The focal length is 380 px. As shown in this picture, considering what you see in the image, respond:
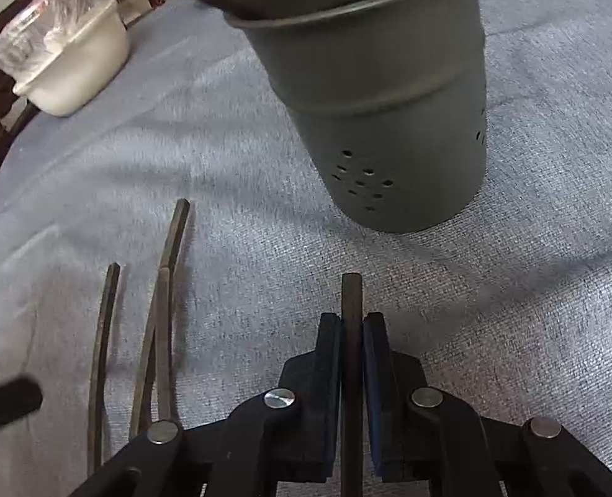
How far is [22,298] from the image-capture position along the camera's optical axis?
243mm

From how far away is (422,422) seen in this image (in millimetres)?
71

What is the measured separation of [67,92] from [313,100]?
42.7 cm

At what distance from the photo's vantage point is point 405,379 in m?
0.085

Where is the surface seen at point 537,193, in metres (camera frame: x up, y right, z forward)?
(0.022, 0.096, 0.137)

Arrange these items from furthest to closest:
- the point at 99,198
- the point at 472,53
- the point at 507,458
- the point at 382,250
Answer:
1. the point at 99,198
2. the point at 382,250
3. the point at 472,53
4. the point at 507,458

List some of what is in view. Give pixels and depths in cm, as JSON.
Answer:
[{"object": "dark perforated utensil holder", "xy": [377, 109], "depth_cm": 9.9}]

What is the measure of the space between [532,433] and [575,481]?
15mm

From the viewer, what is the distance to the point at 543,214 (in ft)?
0.431

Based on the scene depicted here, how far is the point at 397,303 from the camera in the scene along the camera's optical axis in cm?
13.8

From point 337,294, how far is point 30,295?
247 millimetres

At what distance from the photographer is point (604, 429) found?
3.36 inches

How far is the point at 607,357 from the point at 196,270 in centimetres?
18.0

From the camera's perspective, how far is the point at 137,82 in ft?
1.167

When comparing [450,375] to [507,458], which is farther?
[450,375]

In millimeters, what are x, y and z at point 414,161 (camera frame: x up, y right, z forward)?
(28, 35, 117)

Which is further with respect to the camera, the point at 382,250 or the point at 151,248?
the point at 151,248

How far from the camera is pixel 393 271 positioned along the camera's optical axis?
0.476 ft
